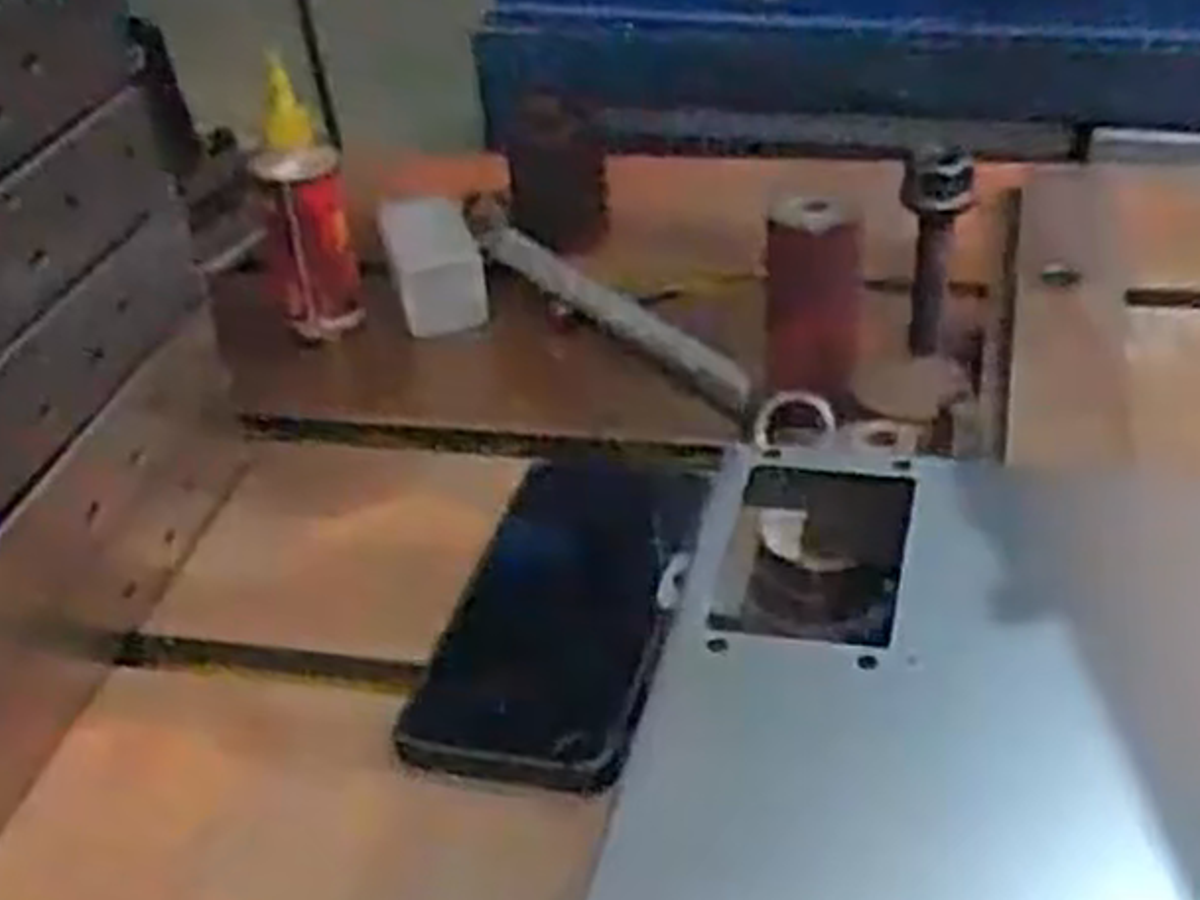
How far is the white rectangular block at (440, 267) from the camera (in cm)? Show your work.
Edge pixels: (416, 196), (456, 334)
True size parallel to the image plane: about 7.3 cm
Apparent size = sqrt((456 - 416)^2 + (334 - 196)^2) = 144 px
Focal length: about 1520 px
Depth = focal length * true size / apparent size = 1520 * 7.3 / 144 = 77.1 cm
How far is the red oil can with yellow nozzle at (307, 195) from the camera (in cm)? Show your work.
Edge pixels: (268, 51), (331, 339)
True size parallel to the image plane: about 14.4 cm
Apparent size = sqrt((331 - 268)^2 + (339 - 51)^2) = 295 px
Depth = focal length * true size / apparent size = 1520 * 14.4 / 295 = 74.2 cm
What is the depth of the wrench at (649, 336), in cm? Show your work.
Edge pixels: (463, 215), (828, 435)
True size parallel to the image plane: about 20.2 cm
Apparent size = sqrt((828 - 463)^2 + (435 - 215)^2) = 426 px
Depth = focal length * true size / apparent size = 1520 * 20.2 / 426 = 72.1 cm
